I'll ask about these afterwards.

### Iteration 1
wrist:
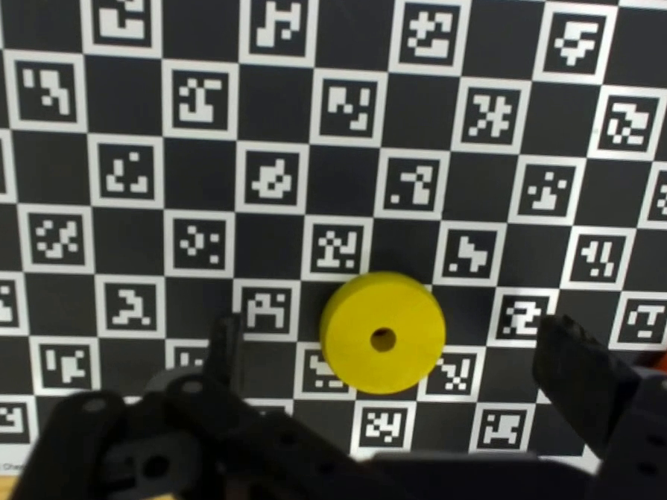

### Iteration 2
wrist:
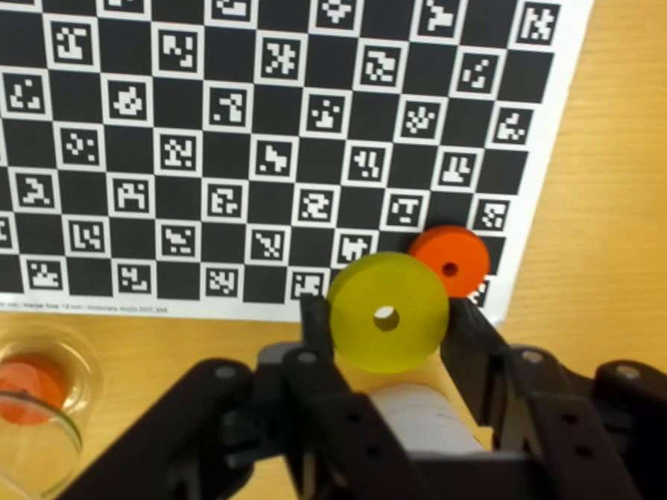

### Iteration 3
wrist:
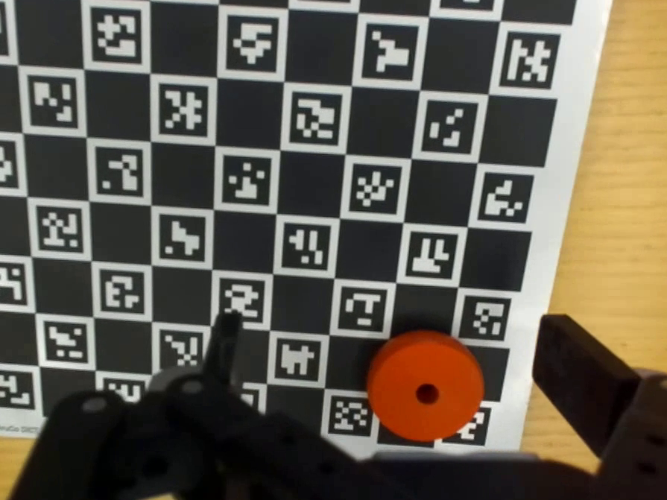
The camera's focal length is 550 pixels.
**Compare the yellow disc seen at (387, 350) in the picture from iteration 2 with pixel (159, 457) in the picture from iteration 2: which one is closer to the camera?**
Pixel (159, 457) in the picture from iteration 2

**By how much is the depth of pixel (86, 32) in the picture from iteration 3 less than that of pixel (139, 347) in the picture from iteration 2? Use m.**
0.109 metres

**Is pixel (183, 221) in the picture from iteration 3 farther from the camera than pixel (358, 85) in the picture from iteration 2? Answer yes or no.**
No

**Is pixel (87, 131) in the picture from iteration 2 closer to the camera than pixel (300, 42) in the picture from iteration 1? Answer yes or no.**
No

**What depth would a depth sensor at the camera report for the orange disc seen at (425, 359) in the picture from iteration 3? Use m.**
0.176 metres

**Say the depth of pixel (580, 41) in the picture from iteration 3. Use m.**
0.162 metres

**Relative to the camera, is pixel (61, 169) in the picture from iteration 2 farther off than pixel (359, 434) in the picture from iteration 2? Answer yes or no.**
Yes

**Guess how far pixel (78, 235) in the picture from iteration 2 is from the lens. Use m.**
0.233 metres

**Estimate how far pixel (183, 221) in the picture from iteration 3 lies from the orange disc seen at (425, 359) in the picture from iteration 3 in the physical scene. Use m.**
0.088 metres

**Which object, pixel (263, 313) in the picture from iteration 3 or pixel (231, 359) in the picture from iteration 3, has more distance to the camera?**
Pixel (263, 313) in the picture from iteration 3

